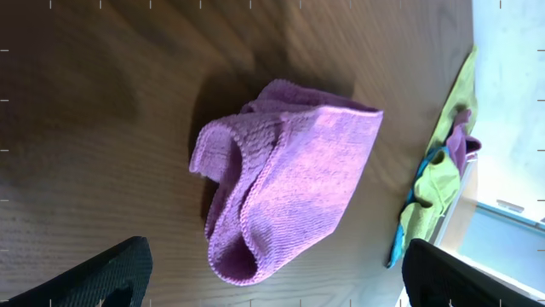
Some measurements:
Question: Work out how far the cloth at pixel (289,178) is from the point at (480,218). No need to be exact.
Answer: 340 cm

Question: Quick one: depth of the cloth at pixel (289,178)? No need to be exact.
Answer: 17 cm

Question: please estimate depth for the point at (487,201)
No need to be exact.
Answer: 194 cm

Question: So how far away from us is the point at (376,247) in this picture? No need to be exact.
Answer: 51 cm

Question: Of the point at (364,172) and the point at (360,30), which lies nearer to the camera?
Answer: The point at (360,30)

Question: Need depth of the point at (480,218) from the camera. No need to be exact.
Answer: 278 cm

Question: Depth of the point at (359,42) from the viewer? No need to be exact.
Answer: 25 cm

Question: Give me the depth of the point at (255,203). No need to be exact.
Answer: 15 cm

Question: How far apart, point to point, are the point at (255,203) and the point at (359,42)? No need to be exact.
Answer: 18 cm

